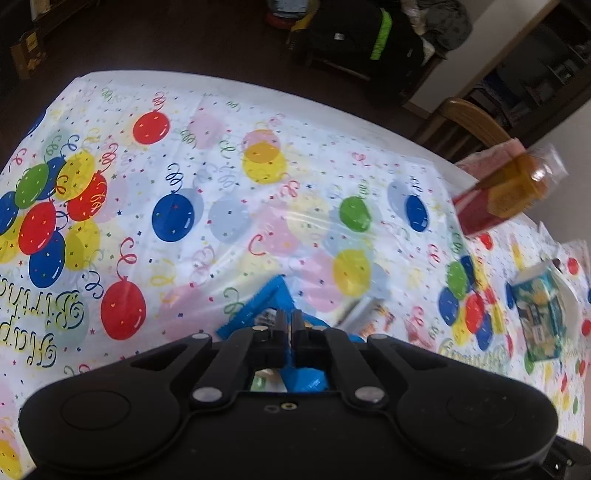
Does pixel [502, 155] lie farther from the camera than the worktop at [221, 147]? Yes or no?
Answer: yes
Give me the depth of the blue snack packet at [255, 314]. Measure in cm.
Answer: About 20.3 cm.
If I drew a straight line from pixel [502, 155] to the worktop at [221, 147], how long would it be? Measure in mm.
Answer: Looks like 772 mm.
